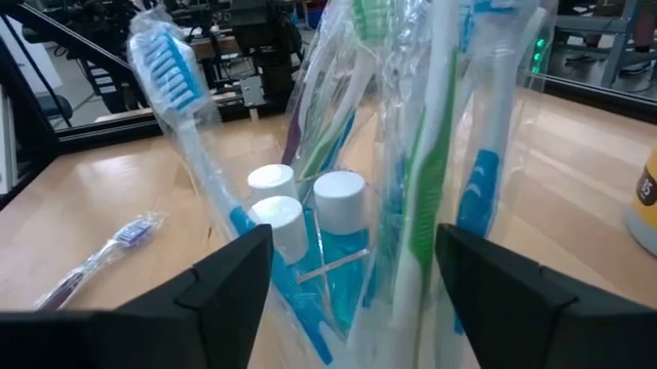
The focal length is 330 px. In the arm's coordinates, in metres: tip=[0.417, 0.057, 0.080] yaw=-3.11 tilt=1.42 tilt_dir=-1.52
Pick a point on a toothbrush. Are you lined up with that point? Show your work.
Toothbrush: pixel (130, 237)
Going straight down, the gripper lands: below the picture
Offset right in the picture ~ -0.185 m
Offset up in the picture ~ 0.131 m
Picture right, in the arm's axes = (cos(yaw), sin(yaw)) = (cos(-3.11), sin(-3.11)) = (-1.000, -0.032)
Picture up, in the arm's axes = (-sin(yaw), cos(yaw)) = (0.032, -1.000)
Move = offset right * picture right + offset up * picture up = -0.185 * (-1.000, -0.032) + 0.131 * (0.032, -1.000) = (0.189, -0.125) m
New position = tip + move = (0.417, 0.057) + (0.189, -0.125) = (0.606, -0.068) m
Length of the move = sqrt(0.189**2 + (-0.125)**2) = 0.227 m
Lined up (within 0.02 m)? 0.227 >= 0.02, so no
